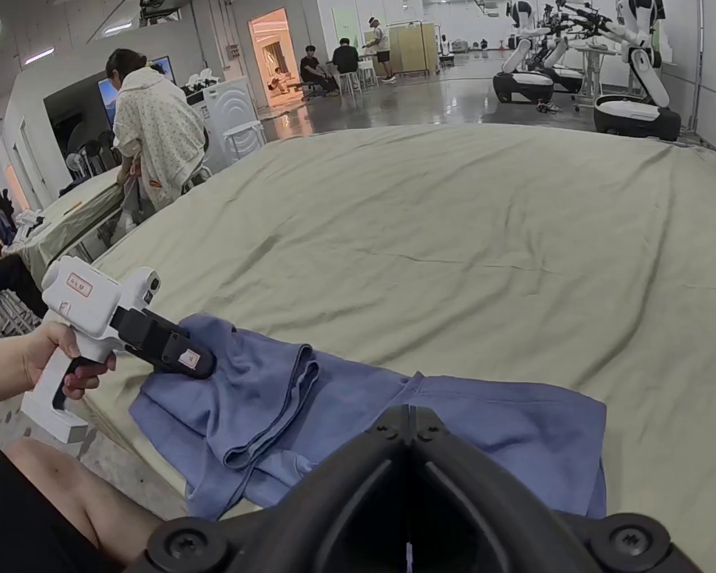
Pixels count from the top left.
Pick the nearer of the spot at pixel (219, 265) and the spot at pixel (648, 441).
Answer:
The spot at pixel (648, 441).
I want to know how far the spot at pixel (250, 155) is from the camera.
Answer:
That's 1.209 meters.
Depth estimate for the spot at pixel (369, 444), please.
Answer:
Maybe 0.086 meters.
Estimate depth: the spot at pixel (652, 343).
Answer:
About 0.236 meters from the camera.
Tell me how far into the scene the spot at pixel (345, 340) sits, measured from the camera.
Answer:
Roughly 0.347 meters from the viewpoint.
